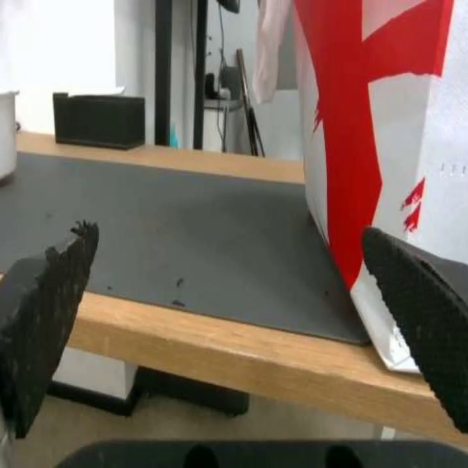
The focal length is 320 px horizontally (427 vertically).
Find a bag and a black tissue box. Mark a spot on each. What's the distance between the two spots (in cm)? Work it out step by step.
Bag: pixel (406, 85), depth ≈ 18.0 cm
Black tissue box: pixel (90, 121), depth ≈ 78.7 cm
Gap across the image ≈ 43.0 cm
Depth gap = 78.7 - 18.0 = 60.7 cm
Distance = √(gap across the image² + depth gap²) = √(43.0² + 60.7²) = 74.4 cm
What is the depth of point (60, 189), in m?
0.489
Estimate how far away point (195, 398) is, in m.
1.212
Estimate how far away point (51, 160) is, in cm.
65.3
